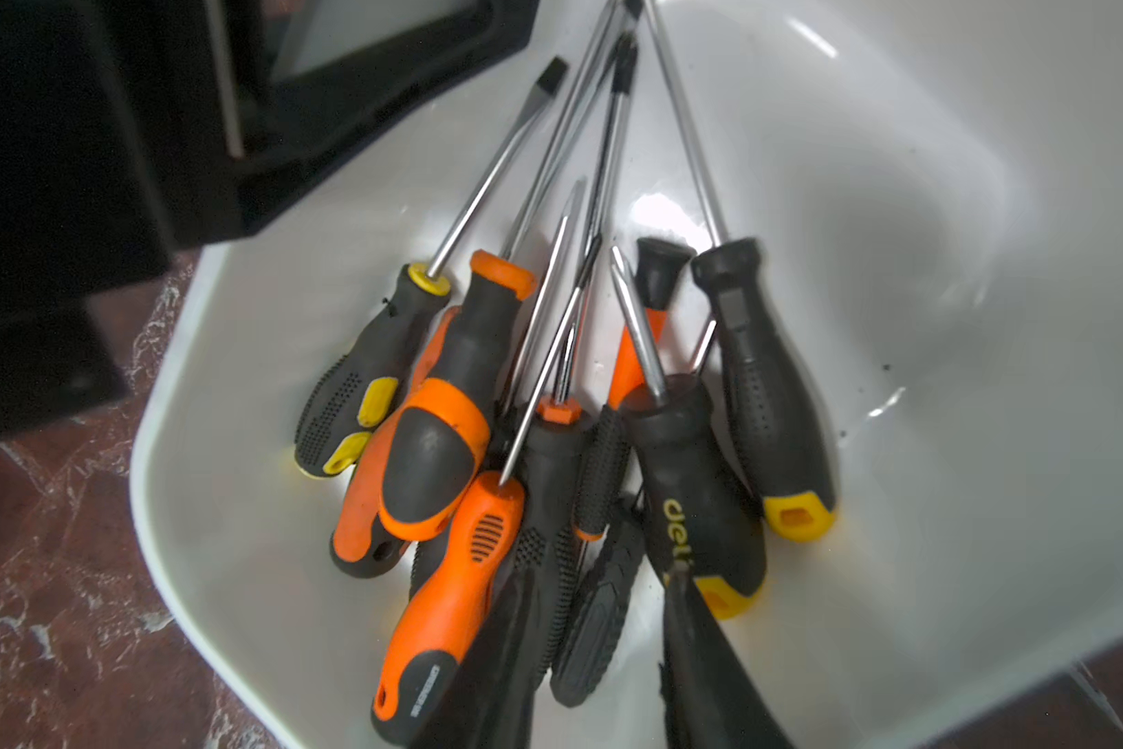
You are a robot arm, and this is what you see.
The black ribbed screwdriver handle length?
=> About 64 millimetres
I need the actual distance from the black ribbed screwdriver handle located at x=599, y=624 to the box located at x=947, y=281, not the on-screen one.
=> About 139 millimetres
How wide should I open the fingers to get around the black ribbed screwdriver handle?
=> About 17 millimetres
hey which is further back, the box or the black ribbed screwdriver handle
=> The black ribbed screwdriver handle
